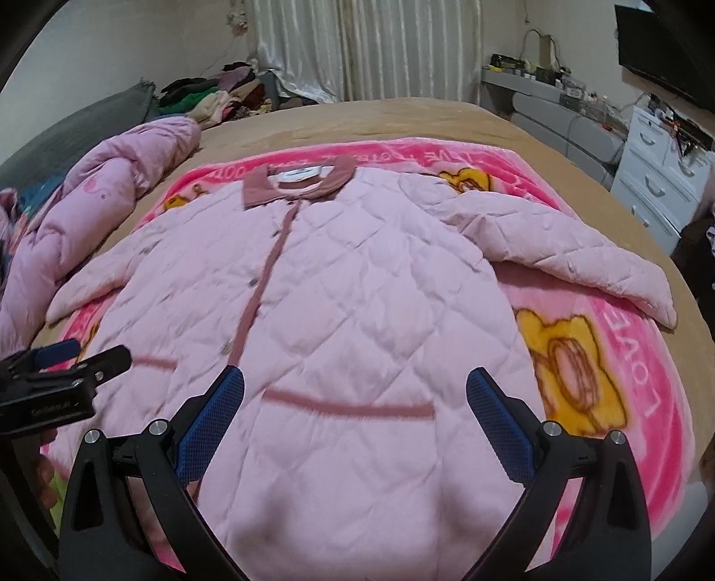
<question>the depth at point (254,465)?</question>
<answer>16.1 centimeters</answer>
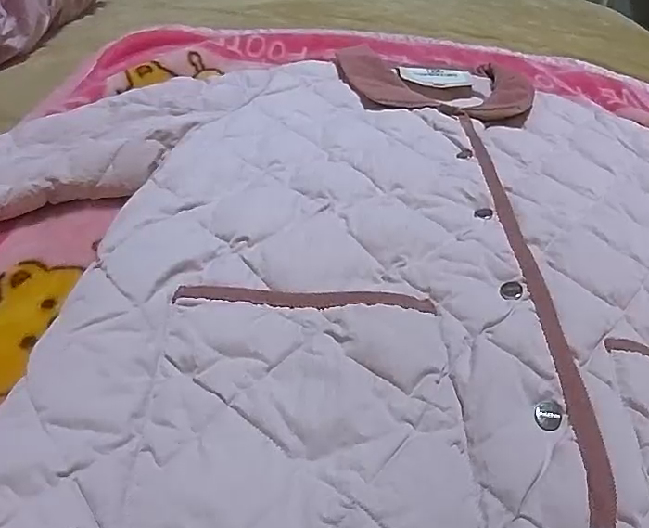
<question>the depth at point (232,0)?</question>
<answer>114.4 centimeters</answer>
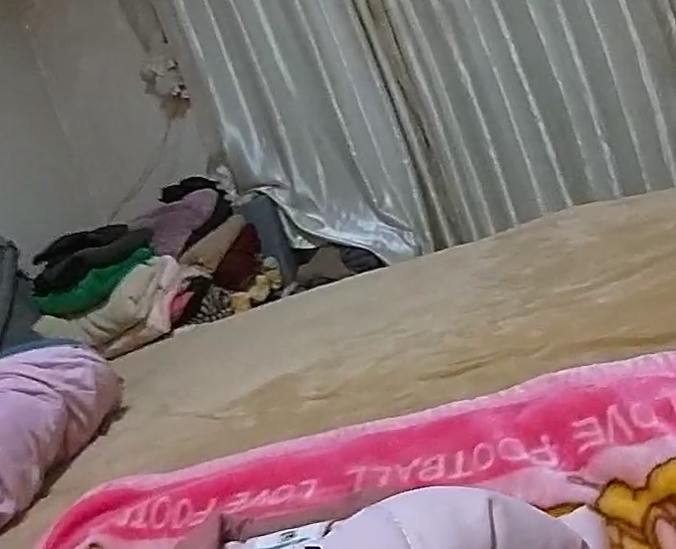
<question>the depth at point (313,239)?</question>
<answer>269.3 centimeters</answer>
